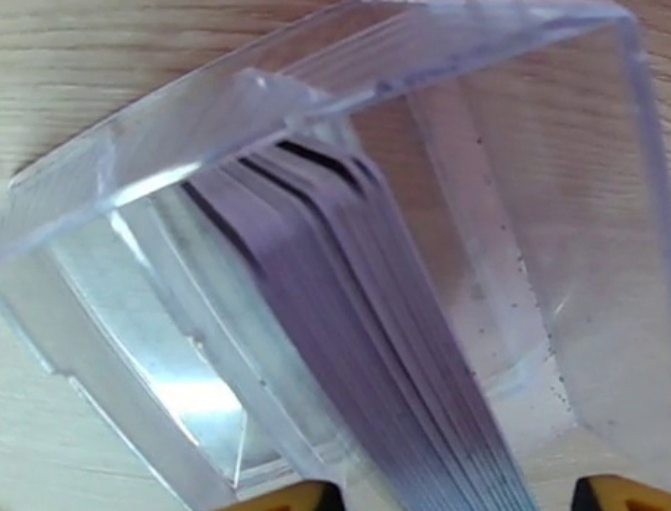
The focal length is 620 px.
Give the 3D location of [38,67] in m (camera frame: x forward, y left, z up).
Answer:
(0.116, 0.066, 0.038)

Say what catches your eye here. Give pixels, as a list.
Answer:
- clear plastic case (577,180)
- credit cards (386,355)

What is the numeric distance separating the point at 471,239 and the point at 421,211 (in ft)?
0.05

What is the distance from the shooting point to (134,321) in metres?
0.14

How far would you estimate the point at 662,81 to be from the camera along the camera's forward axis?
12.3 centimetres

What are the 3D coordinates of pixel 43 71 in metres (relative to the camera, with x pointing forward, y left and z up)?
(0.117, 0.065, 0.037)

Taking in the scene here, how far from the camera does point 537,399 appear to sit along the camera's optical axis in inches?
6.39

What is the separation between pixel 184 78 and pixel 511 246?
80 millimetres

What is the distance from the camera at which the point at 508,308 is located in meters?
0.15

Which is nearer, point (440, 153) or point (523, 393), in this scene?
point (440, 153)

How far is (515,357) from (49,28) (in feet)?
0.45

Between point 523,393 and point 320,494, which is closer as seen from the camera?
point 320,494

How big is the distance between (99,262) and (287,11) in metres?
0.07

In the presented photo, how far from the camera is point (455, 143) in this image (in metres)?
0.12

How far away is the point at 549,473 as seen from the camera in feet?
0.60

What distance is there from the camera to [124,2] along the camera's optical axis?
0.365ft

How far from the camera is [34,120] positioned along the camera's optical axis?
122 mm
